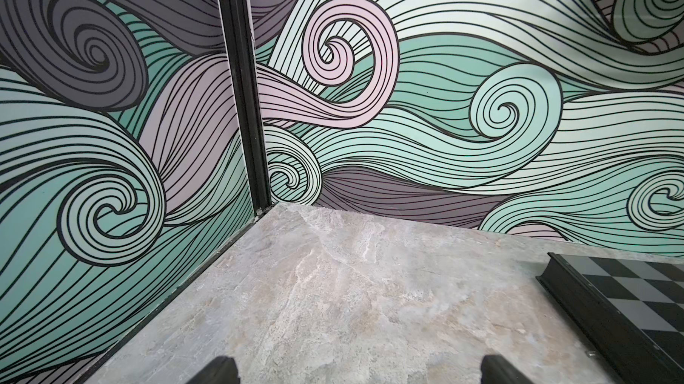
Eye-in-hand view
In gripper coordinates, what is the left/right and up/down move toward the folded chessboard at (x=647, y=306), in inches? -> right 12.0 inches; down 4.1 inches
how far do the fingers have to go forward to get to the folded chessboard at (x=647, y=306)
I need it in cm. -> 13.8 centimeters
